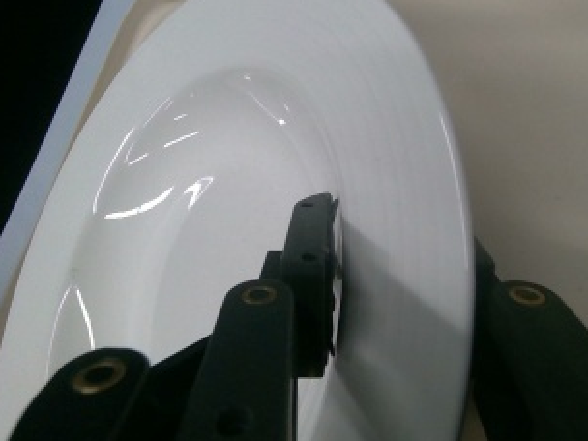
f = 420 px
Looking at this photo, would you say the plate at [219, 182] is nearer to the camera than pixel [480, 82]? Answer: no
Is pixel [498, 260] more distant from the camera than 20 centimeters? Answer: no
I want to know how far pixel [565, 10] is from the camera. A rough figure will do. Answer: 10 centimeters, roughly.
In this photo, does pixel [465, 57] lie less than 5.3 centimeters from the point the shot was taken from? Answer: no
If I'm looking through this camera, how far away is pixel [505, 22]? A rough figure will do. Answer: Pixel [505, 22] sits about 11 centimeters away.
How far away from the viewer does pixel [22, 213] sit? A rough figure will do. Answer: Somewhere near 38 centimeters.
